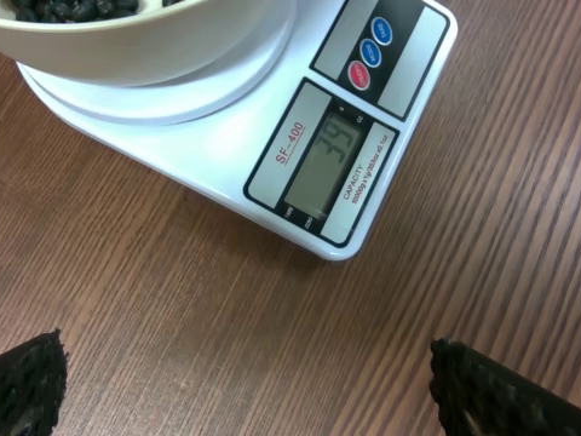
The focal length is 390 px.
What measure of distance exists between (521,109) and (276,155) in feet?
0.484

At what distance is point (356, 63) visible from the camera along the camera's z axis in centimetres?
20.2

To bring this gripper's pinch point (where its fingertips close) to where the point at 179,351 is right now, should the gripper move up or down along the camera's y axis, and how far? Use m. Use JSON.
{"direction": "down", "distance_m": 0.031}

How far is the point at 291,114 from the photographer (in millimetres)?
190

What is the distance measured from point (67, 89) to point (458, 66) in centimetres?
20.8

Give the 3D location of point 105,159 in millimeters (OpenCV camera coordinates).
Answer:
(-97, -31, 199)

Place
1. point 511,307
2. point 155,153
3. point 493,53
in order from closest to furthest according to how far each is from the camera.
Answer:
point 155,153
point 511,307
point 493,53

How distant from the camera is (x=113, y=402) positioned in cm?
17.8

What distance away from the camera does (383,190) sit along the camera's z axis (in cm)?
19.6

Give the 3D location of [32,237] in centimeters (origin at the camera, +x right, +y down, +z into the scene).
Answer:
(-13.1, 1.0, 18.7)

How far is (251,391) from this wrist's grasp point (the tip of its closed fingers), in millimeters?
105

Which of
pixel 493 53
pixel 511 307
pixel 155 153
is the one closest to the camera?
pixel 155 153

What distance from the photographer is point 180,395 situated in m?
0.183

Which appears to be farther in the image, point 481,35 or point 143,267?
point 481,35

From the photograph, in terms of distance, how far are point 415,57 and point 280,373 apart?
0.175 meters

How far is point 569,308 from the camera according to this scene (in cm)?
21.4

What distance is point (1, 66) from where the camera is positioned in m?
0.202

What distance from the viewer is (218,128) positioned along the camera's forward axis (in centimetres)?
18.3

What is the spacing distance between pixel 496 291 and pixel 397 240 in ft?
0.187

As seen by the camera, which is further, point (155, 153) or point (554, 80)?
point (554, 80)

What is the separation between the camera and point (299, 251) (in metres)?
0.202

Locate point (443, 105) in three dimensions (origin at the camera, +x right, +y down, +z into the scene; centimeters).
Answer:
(8.5, -6.3, 22.7)

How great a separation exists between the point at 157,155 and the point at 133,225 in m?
0.041

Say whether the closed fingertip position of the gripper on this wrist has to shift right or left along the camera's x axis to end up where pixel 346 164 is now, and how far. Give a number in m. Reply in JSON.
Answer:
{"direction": "right", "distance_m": 0.036}

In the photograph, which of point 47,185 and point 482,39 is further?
point 482,39

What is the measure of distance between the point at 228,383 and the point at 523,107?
220 mm

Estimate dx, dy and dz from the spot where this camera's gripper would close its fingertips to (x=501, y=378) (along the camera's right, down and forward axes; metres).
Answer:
(0.049, -0.004, -0.017)
